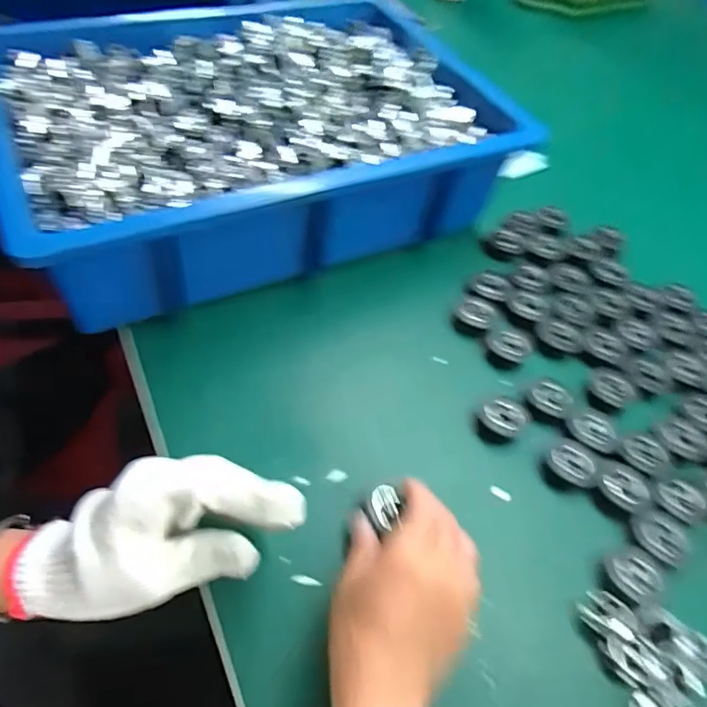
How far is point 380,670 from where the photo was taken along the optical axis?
0.858 feet

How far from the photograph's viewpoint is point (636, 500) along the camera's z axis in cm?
39.7

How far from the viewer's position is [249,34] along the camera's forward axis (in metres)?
0.569

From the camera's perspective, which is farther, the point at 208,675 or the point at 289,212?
the point at 208,675

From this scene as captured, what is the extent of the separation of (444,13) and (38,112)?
2.648ft

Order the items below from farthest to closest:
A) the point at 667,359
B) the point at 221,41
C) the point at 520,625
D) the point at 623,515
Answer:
1. the point at 221,41
2. the point at 667,359
3. the point at 623,515
4. the point at 520,625

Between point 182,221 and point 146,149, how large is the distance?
0.682ft

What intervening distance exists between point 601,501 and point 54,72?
2.023ft

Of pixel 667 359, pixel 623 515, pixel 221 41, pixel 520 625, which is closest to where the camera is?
pixel 520 625

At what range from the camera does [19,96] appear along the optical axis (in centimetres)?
46.1

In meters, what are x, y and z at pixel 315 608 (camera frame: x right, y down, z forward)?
(-0.025, 0.159, 0.326)

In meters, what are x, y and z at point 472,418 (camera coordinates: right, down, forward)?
(0.094, 0.052, 0.432)

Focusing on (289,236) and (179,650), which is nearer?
(289,236)

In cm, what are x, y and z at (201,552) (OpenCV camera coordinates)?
(-8.1, 10.5, 27.2)

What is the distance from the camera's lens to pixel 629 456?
41.9 cm

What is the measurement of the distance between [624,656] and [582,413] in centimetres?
17.2

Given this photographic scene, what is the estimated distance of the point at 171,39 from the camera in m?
0.548

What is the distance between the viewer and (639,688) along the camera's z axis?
326 millimetres

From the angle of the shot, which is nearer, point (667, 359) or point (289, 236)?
point (289, 236)

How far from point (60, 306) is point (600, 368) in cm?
73.1

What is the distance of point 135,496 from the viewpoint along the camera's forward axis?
0.882 feet

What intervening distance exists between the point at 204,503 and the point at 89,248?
7.42 inches

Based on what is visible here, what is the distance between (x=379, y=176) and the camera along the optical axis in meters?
0.419
